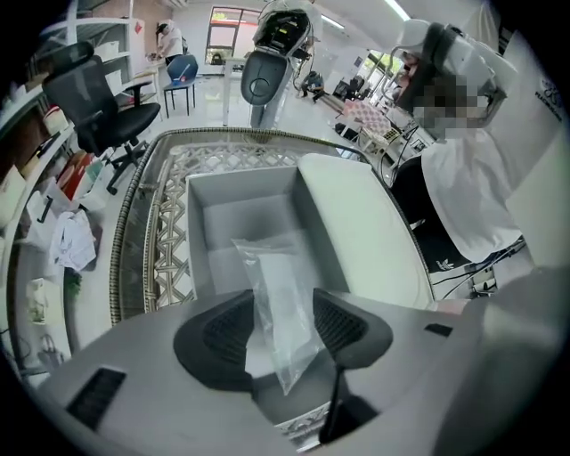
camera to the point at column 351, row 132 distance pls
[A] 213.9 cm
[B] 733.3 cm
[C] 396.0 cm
A
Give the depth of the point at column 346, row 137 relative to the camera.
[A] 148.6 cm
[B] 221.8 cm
B
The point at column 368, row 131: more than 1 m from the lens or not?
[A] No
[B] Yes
B
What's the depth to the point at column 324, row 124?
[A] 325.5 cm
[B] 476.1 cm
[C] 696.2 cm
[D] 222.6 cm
D
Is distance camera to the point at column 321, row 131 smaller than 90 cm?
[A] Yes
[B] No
B
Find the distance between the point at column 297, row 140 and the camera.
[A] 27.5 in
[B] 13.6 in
B
